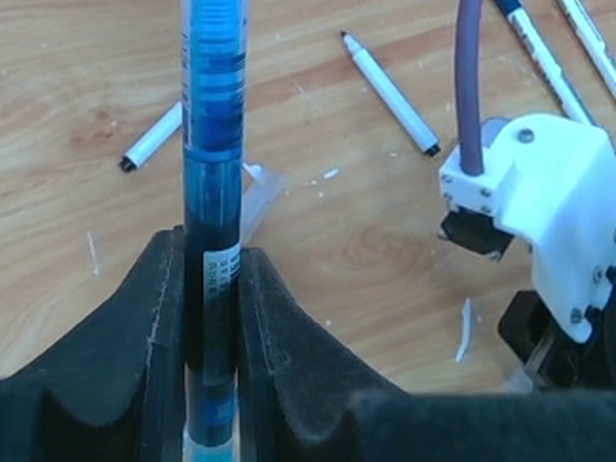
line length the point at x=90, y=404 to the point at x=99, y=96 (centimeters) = 33.1
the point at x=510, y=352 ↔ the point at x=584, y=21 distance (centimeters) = 20.3
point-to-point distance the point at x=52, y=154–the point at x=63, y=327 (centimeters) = 8.7
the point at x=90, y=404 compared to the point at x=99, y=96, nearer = point at x=90, y=404
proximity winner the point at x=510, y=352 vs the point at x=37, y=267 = point at x=37, y=267
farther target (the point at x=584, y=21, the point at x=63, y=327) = point at x=584, y=21
